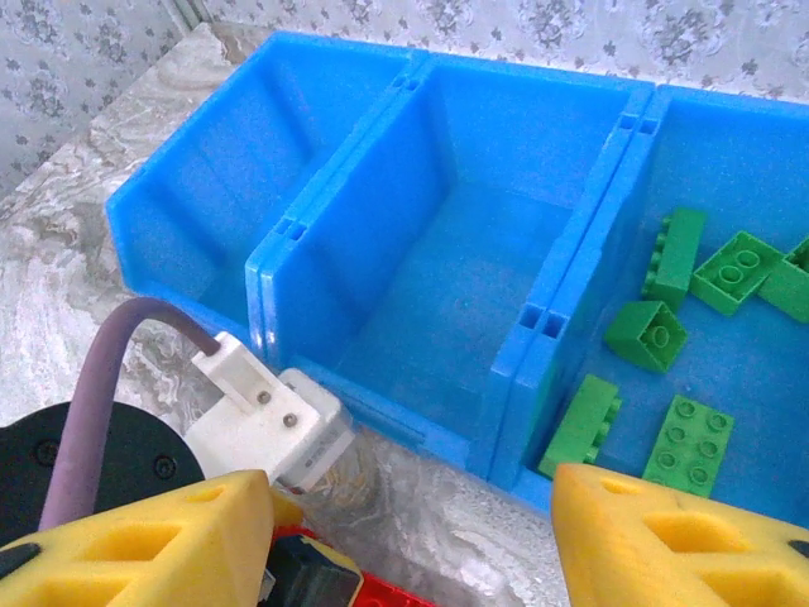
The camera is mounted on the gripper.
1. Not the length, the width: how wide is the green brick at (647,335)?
roughly 4.1 centimeters
